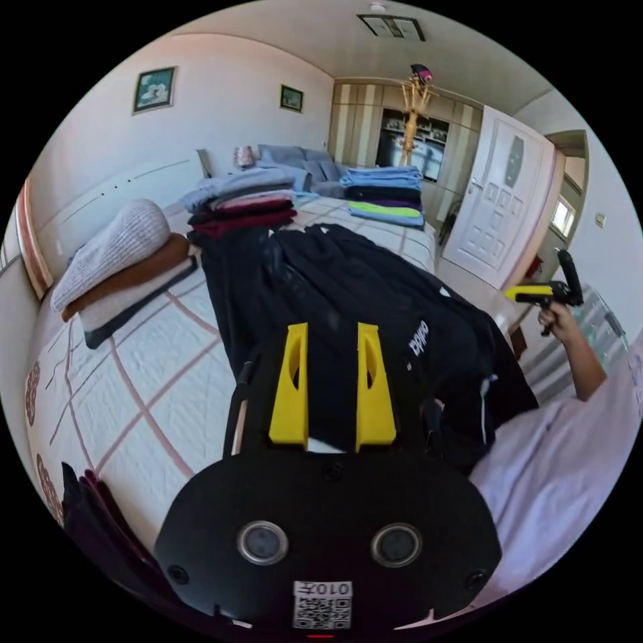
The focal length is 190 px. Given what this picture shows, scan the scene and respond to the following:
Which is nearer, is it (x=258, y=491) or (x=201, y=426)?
(x=258, y=491)

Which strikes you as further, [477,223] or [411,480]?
[477,223]

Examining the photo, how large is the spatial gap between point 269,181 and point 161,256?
471mm

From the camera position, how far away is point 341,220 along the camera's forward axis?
966 mm

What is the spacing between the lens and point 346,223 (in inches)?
37.09

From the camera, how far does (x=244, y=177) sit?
1.726ft

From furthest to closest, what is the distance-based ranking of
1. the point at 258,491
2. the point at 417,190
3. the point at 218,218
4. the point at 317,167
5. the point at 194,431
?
the point at 317,167 > the point at 417,190 > the point at 218,218 > the point at 194,431 > the point at 258,491

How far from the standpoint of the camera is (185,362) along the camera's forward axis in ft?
1.096

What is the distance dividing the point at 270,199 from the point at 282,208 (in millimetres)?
84

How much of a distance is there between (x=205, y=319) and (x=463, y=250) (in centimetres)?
336.1

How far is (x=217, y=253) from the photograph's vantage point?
0.546 metres

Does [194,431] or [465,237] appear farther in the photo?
[465,237]

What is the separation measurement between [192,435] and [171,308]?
37.0 cm

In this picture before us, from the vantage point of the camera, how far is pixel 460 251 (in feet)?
7.773

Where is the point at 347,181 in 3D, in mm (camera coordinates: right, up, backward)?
(145, 879, -919)

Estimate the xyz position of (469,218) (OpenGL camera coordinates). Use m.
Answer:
(2.110, 1.589, -1.937)

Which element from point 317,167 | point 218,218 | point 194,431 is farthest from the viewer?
point 317,167

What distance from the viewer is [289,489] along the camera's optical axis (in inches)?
1.65

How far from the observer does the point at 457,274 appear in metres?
2.369

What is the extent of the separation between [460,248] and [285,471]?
3406 mm

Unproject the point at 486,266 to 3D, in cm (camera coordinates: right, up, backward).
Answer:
(258.2, 98.1, -221.3)

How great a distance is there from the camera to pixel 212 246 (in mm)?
569

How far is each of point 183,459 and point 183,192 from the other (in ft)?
9.304
